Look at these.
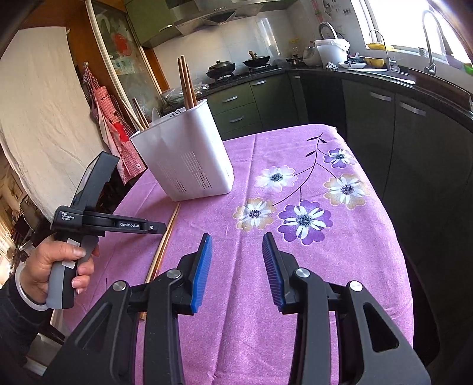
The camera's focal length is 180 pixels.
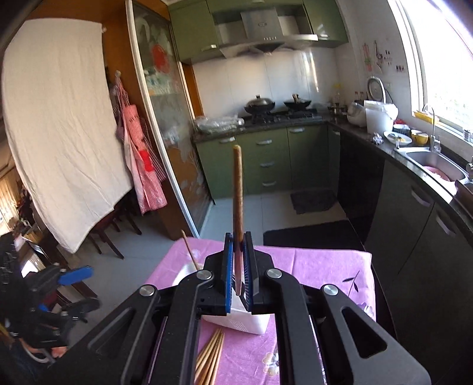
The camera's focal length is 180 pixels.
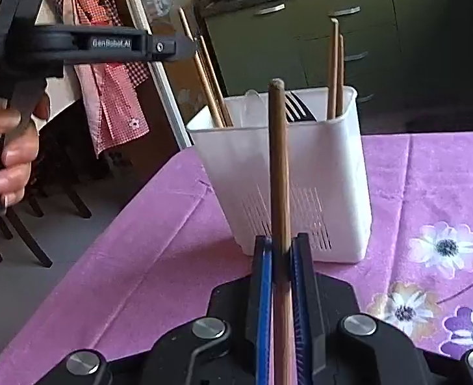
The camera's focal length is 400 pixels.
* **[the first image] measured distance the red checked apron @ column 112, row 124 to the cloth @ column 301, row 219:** 1.350 meters.
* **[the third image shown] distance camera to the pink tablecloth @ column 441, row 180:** 0.421 meters.
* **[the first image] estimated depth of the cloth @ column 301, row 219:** 0.226 meters.
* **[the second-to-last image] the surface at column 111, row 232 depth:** 1.995 meters.
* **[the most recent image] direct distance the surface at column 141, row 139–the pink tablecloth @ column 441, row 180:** 1.288 meters.
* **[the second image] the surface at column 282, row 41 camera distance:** 1.206 meters.
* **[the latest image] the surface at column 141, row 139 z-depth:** 1.538 meters.
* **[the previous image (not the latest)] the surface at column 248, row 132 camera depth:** 1.585 meters.
